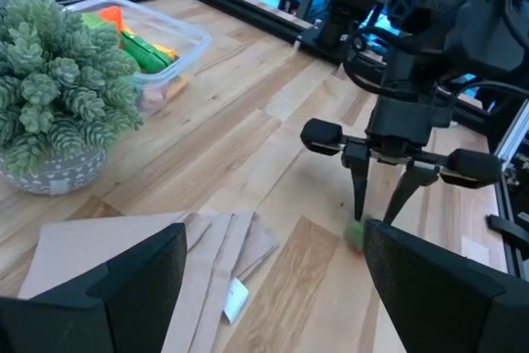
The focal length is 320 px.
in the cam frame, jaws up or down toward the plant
up

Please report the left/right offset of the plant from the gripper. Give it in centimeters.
left: 14.2 cm

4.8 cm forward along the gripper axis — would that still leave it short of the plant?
yep

